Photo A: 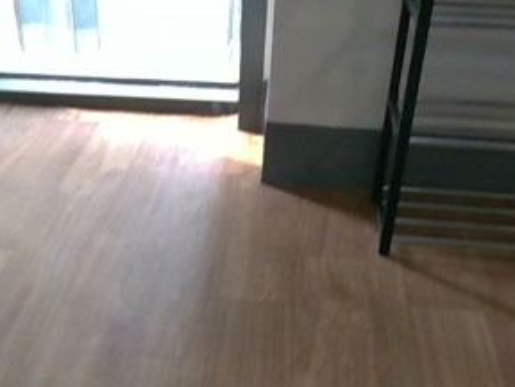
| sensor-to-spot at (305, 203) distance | 1.24 metres. |
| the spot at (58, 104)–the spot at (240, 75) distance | 0.45 metres. |
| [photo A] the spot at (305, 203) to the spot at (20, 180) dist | 0.52 metres. |
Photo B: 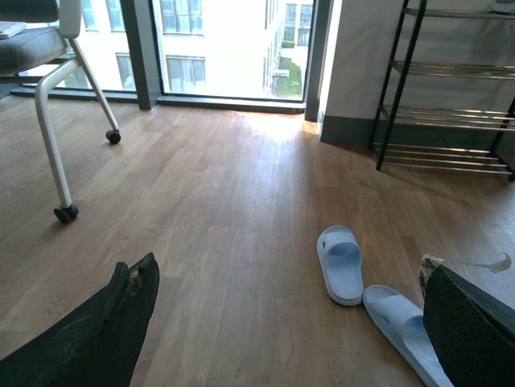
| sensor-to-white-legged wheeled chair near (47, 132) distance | 0.82 metres. |
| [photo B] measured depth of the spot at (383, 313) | 0.63 metres. |
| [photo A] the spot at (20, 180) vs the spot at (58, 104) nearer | The spot at (20, 180). |
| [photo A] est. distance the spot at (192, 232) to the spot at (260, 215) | 0.12 metres. |
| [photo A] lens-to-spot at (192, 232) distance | 1.14 metres. |
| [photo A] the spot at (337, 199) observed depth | 1.26 metres. |
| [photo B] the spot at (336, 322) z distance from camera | 0.66 metres. |
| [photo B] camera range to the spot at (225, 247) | 0.82 metres. |
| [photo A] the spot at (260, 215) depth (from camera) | 1.19 metres. |
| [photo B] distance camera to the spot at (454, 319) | 0.08 metres. |
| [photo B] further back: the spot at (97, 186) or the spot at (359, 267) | The spot at (97, 186). |
